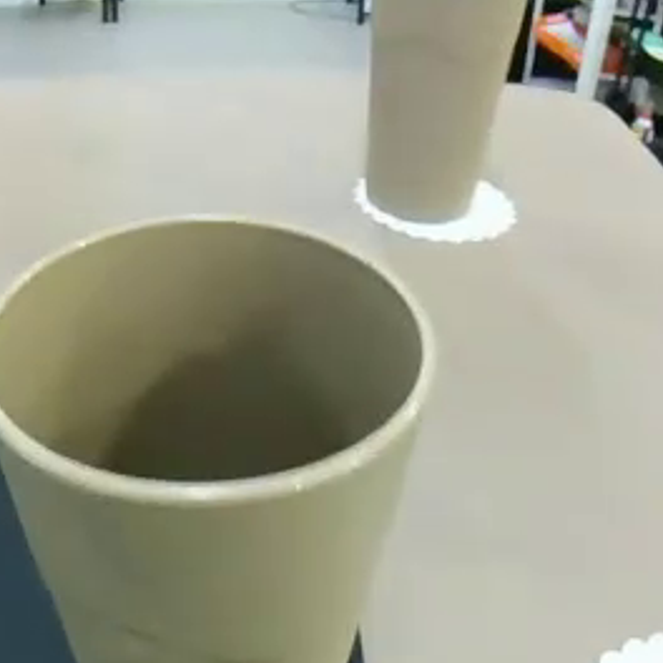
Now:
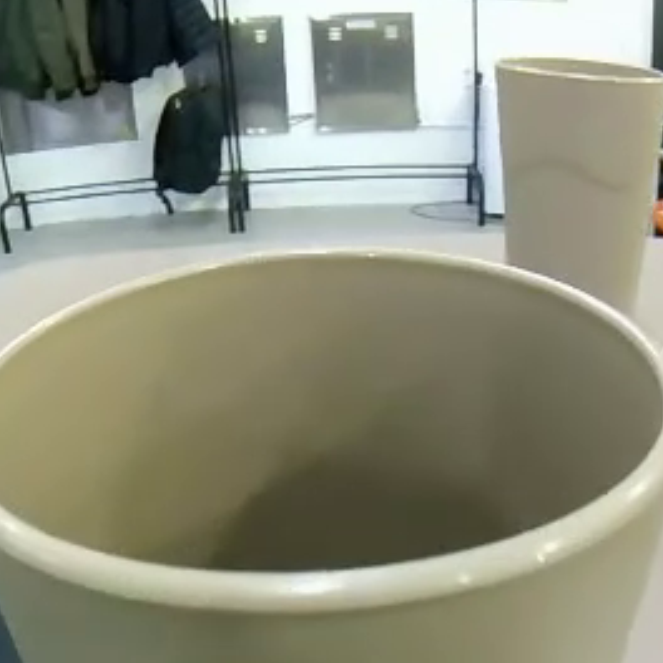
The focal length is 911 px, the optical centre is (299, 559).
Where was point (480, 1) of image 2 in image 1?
out of view
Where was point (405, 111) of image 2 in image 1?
out of view
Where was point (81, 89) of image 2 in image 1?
out of view
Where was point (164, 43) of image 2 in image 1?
out of view
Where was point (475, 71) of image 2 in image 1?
out of view
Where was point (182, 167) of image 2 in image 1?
out of view
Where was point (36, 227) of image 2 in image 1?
out of view
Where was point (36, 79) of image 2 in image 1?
out of view
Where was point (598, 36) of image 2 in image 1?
out of view
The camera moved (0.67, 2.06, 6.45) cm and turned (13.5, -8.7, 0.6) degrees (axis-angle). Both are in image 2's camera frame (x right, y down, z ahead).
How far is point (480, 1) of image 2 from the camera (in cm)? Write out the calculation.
In image 1: out of view, so can't triangulate
Estimated depth: about 323.2 cm
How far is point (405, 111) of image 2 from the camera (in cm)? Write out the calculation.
In image 1: out of view, so can't triangulate
Estimated depth: about 349.9 cm
